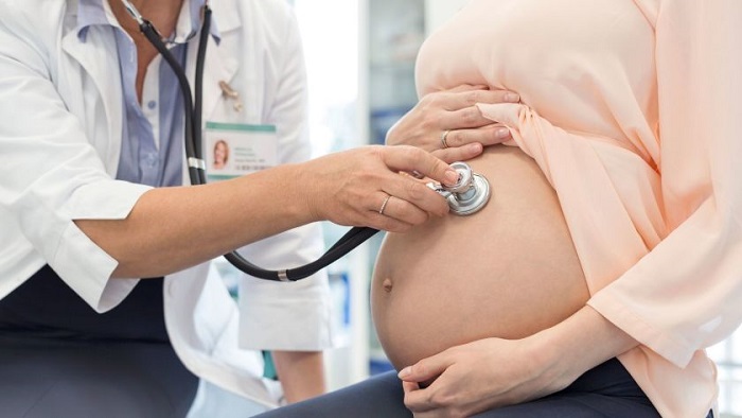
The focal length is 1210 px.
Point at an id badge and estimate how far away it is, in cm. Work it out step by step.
Location: (239, 150)
Opposite edges: (205, 154), (277, 143)
Apparent size = sqrt((277 - 205)^2 + (154 - 143)^2) = 73 px
Actual size ≈ 9.1 cm
Distance = focal length * actual size / apparent size = 1210 * 9.1 / 73 = 150.8 cm
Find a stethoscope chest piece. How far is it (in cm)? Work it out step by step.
Location: (464, 191)
Opposite edges: (429, 183), (489, 199)
Apparent size = sqrt((489 - 429)^2 + (199 - 183)^2) = 62 px
Actual size ≈ 6.0 cm
Distance = focal length * actual size / apparent size = 1210 * 6.0 / 62 = 117.1 cm
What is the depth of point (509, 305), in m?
1.13
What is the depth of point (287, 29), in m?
1.60
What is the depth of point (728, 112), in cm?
107.5
